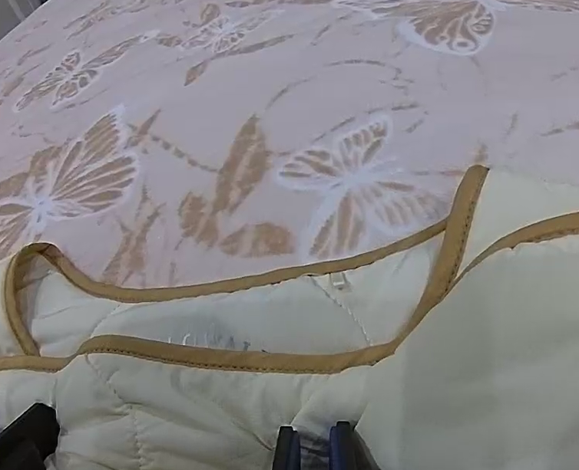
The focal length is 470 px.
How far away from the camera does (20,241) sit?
0.733ft

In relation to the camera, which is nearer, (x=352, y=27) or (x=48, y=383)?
(x=48, y=383)

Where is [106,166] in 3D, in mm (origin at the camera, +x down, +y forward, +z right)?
(-39, 239, -96)

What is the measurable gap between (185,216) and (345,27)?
0.521 ft

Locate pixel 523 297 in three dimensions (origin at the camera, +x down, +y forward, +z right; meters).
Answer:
(0.012, 0.092, 0.049)

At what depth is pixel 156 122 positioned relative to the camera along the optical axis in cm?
25.1

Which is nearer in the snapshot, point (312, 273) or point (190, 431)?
point (190, 431)

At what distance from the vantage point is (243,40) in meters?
0.294

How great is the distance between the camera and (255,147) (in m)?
0.204

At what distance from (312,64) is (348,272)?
0.145m

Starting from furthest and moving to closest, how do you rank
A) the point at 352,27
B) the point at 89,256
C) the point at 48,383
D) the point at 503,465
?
the point at 352,27
the point at 89,256
the point at 48,383
the point at 503,465

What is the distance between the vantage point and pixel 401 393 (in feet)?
0.334

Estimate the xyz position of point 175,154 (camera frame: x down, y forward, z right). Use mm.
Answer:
(-39, 221, -54)

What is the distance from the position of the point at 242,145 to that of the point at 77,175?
0.103 metres

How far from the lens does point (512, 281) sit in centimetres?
9.5

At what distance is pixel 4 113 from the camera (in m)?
0.383

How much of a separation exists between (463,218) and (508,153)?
55mm

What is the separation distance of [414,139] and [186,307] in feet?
0.341

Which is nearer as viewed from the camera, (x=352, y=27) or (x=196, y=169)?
(x=196, y=169)

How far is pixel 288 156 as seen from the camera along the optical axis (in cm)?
19.2

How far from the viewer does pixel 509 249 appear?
0.100 meters

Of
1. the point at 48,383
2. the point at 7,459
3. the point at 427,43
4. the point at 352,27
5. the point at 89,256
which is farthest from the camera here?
the point at 352,27

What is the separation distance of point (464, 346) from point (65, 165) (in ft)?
0.800
